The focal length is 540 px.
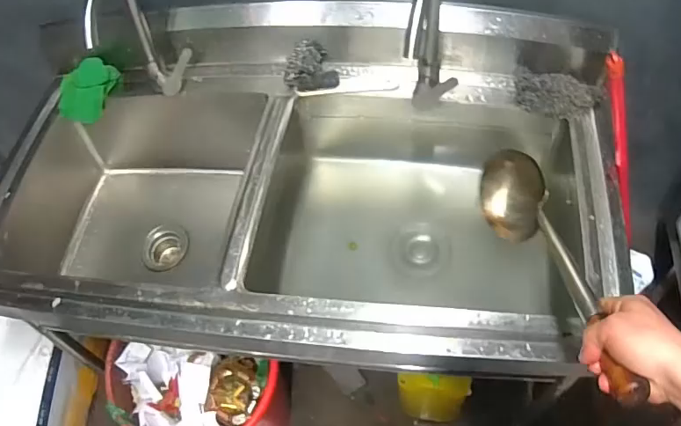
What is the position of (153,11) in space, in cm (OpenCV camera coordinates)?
(-40.2, -42.1, 102.8)

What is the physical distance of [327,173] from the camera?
3.592 feet

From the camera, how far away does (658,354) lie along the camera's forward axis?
35.0 cm

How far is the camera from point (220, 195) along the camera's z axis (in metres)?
1.22

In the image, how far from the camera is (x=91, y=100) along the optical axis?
105.4cm

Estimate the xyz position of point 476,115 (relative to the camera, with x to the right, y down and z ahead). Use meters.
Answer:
(0.259, -0.192, 1.018)

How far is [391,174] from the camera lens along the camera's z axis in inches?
43.73

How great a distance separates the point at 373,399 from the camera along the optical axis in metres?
1.49

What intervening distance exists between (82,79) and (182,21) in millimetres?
251

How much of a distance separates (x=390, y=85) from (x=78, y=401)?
49.03 inches

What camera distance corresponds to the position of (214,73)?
106.5 centimetres

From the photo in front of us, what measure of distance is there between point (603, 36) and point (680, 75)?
0.20 m

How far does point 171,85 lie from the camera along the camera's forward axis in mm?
1008

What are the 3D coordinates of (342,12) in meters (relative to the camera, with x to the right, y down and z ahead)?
(-0.008, -0.363, 0.938)

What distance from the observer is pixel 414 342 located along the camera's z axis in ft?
2.32
